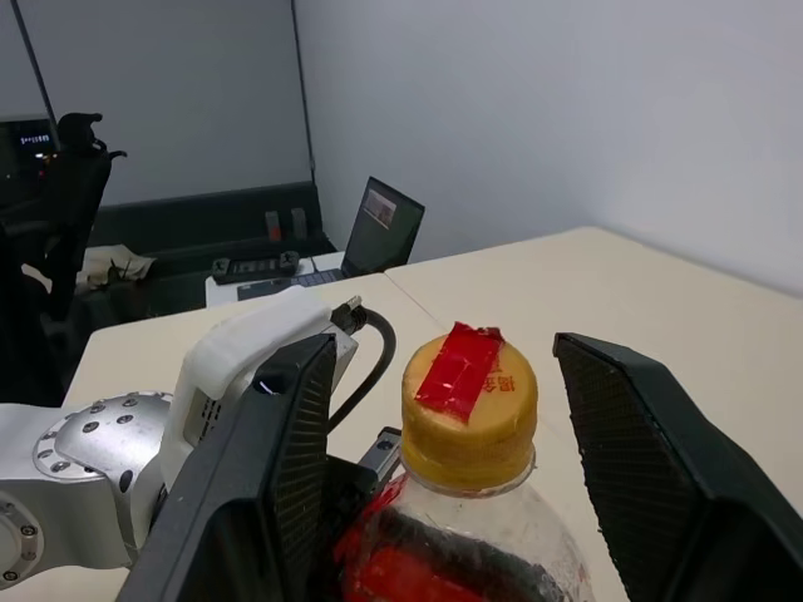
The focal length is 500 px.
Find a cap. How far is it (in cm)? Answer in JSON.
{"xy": [481, 452], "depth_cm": 8.7}
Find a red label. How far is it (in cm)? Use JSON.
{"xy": [453, 385], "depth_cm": 9.1}
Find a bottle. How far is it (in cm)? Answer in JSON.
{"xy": [458, 532], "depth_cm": 10.1}
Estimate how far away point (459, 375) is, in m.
0.09
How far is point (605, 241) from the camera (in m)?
0.80
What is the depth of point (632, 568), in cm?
7.2
